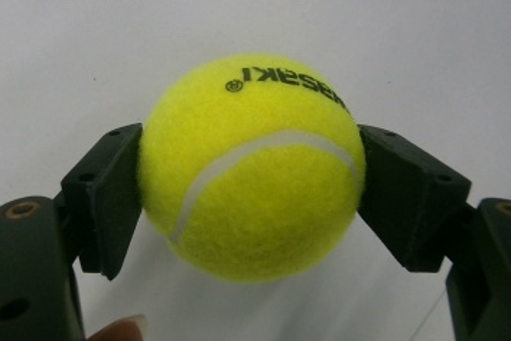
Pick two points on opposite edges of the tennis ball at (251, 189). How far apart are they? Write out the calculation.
Physical span ~ 5.5 cm
Edge pixels: (251, 55), (251, 281)
Span in the image = 281 - 55 = 226 px
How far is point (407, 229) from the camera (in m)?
0.078
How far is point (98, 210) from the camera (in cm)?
7.1
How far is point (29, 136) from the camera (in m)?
0.140
